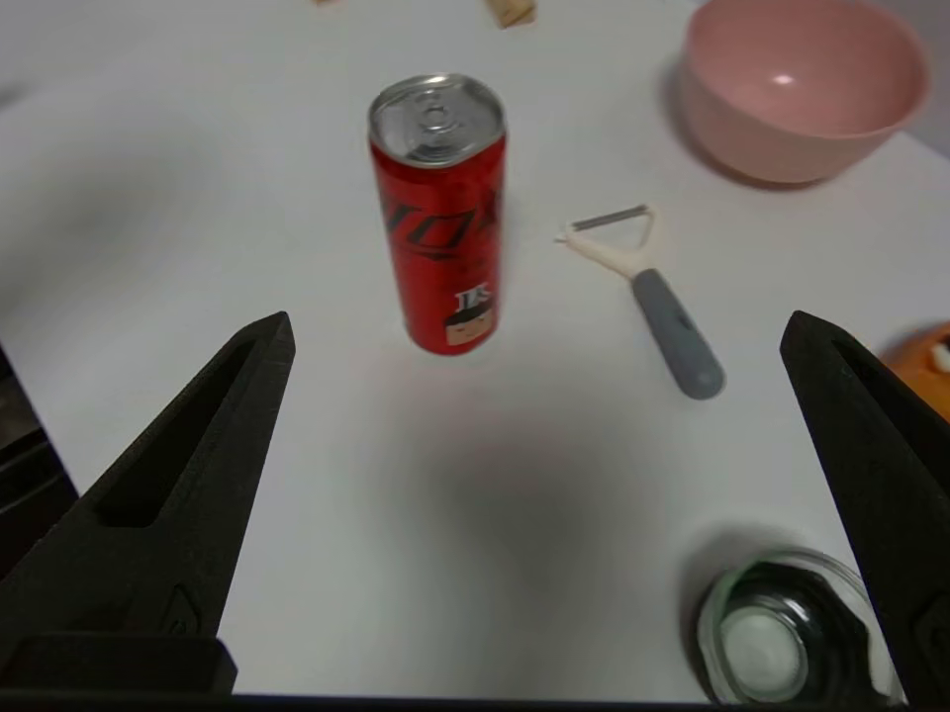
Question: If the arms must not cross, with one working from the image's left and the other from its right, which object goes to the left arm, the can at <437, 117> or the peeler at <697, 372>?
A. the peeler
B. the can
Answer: B. the can

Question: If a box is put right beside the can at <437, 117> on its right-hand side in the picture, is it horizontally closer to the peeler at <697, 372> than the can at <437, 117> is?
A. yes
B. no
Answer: A. yes

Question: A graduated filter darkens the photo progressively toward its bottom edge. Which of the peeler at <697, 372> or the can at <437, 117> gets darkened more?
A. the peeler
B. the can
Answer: A. the peeler

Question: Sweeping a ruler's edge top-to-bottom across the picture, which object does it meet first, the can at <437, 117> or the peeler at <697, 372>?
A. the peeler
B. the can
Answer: B. the can

